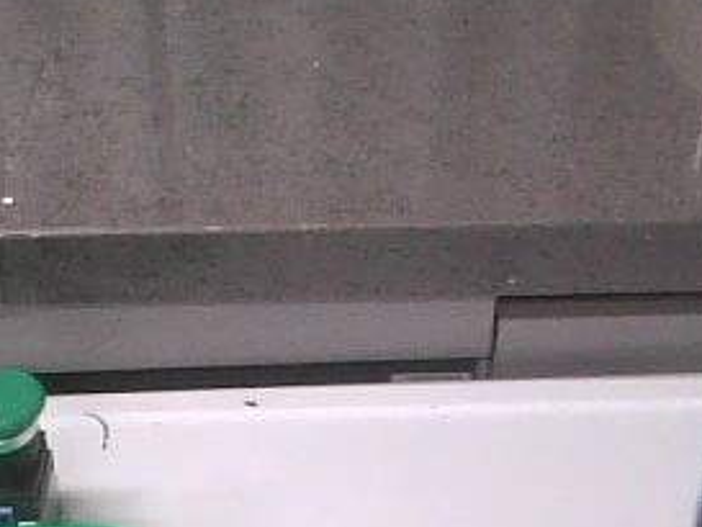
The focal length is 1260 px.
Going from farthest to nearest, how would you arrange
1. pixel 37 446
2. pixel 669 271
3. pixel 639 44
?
pixel 639 44
pixel 669 271
pixel 37 446

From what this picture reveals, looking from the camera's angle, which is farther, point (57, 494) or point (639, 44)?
point (639, 44)

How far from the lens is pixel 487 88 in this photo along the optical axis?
66.9 centimetres

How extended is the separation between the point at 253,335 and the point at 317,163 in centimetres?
8.7

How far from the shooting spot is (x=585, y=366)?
623 mm

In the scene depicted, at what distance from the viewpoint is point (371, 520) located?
536 mm

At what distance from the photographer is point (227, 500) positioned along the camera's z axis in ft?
1.786

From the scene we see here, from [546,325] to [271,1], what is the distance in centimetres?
28.1

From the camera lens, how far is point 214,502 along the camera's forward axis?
0.543 m

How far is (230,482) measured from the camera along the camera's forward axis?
55.3cm

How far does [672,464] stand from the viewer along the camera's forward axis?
569 mm

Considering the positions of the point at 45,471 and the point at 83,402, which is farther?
the point at 83,402

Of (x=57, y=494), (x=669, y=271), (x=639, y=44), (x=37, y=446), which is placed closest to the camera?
(x=37, y=446)

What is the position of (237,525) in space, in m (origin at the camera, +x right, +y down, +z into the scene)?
(-0.048, 0.111, 0.531)

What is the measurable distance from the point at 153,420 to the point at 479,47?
283 mm

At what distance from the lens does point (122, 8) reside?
2.472 ft

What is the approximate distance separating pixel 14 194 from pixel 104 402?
0.352 ft

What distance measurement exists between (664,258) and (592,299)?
42mm

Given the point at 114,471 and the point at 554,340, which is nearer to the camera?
the point at 114,471

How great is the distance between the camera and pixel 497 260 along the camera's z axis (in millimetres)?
567

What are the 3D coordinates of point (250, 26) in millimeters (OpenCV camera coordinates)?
(-58, -137, 734)

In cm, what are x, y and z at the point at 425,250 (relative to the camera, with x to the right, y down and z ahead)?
(3.3, -0.6, 56.1)

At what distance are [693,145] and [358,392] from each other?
0.199 m
